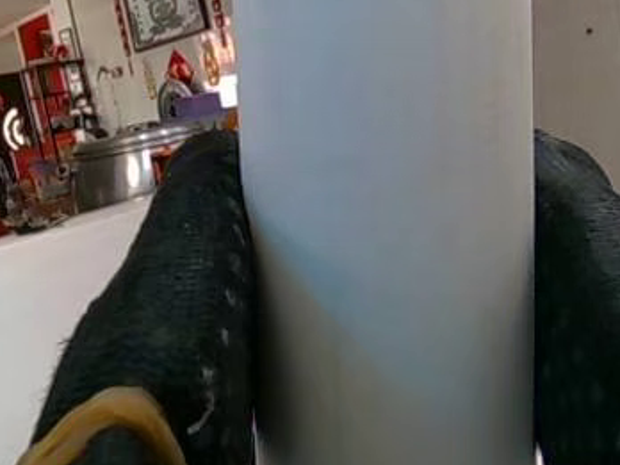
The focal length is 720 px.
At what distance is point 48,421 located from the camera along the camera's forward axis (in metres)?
0.063

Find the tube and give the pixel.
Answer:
(376, 84)

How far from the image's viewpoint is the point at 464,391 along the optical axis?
0.073m

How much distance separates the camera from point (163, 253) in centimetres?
6.7

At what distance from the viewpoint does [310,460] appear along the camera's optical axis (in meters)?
0.077

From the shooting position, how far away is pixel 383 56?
64 millimetres

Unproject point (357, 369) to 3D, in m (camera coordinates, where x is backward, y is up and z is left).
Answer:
(-0.072, -0.013, -0.005)

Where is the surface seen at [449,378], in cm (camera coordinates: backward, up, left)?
(-7.2, -1.4, -1.4)

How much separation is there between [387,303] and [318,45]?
0.025 meters

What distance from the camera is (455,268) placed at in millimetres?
69

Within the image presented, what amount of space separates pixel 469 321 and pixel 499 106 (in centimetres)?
2.1

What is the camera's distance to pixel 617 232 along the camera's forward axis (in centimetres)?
6.9

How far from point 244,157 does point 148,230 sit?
0.040 ft

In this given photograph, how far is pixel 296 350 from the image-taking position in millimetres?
74
